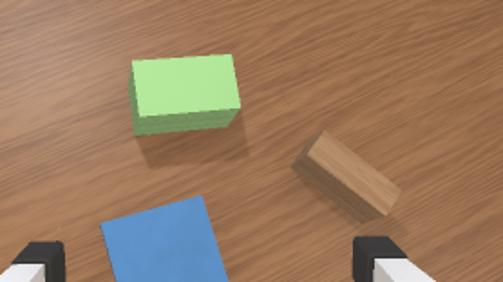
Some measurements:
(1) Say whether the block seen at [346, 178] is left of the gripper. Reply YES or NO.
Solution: NO
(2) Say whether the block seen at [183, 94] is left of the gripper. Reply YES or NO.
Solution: YES
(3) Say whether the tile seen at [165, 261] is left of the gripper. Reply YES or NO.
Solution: YES
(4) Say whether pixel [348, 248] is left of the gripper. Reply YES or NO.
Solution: NO
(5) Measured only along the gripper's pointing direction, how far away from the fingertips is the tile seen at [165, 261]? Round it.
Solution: 0.23 metres
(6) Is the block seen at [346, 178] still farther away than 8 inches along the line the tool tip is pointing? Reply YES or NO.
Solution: YES
